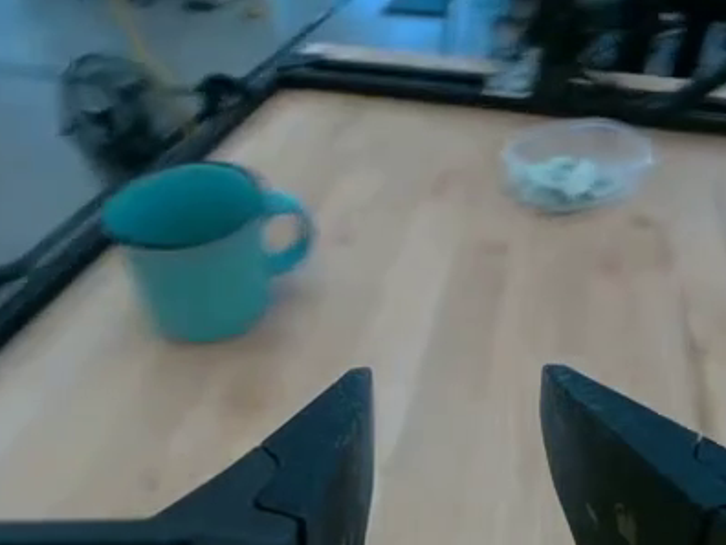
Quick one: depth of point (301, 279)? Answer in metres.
0.504 m
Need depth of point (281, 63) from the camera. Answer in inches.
33.3 in
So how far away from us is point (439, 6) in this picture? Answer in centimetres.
372.7 cm
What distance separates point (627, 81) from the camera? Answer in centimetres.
79.6 cm
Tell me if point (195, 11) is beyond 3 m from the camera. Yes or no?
yes
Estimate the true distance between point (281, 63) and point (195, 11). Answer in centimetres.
326.9 cm
